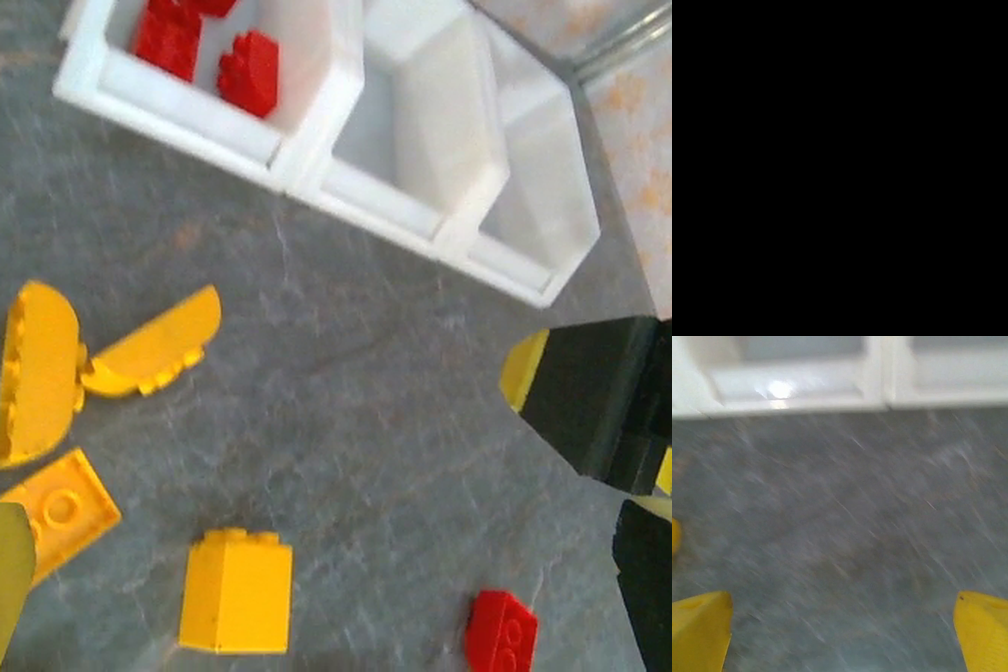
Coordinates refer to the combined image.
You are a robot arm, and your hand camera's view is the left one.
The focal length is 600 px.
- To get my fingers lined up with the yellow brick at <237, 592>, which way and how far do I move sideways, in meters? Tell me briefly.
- Maybe 0.03 m to the left.
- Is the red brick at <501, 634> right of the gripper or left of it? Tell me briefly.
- It's right for the red brick at <501, 634>.
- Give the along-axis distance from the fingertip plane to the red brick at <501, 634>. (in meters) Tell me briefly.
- About 0.14 m, forward only.
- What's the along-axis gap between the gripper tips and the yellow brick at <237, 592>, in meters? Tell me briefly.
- 0.09 m or so.
